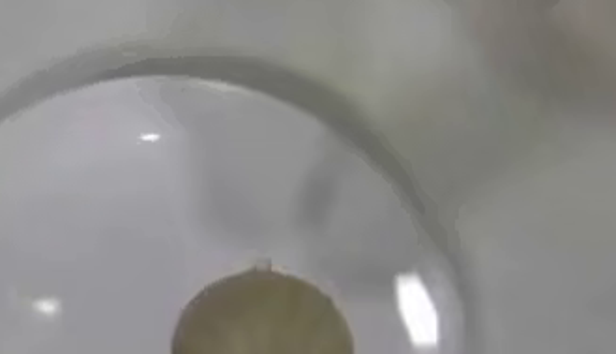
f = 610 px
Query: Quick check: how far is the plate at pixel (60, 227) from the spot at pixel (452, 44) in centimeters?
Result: 25.1 centimeters
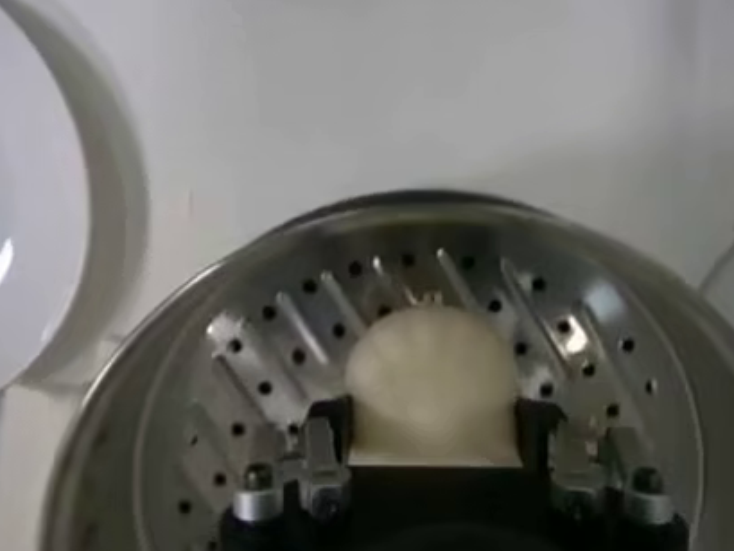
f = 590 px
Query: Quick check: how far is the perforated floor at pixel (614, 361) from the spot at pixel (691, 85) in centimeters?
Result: 23.3 centimeters
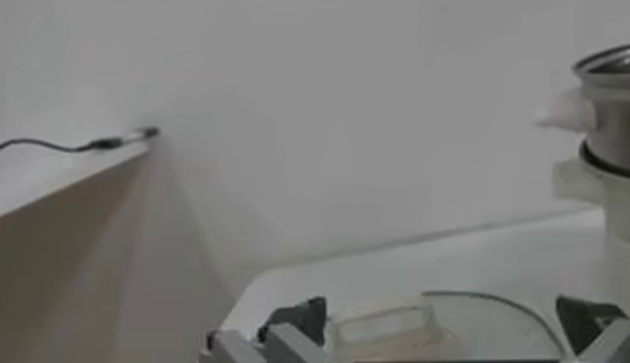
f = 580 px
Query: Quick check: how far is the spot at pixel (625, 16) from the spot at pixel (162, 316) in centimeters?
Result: 74.7 centimeters
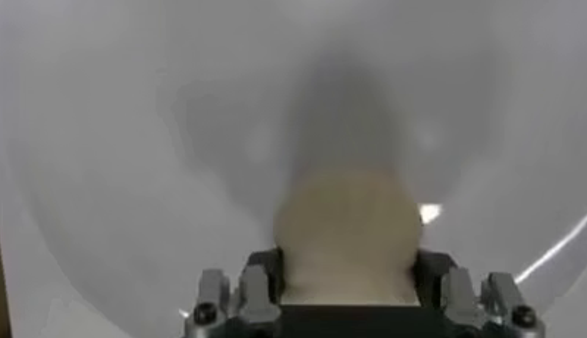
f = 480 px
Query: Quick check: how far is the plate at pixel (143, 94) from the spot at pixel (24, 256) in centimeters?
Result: 10.5 centimeters
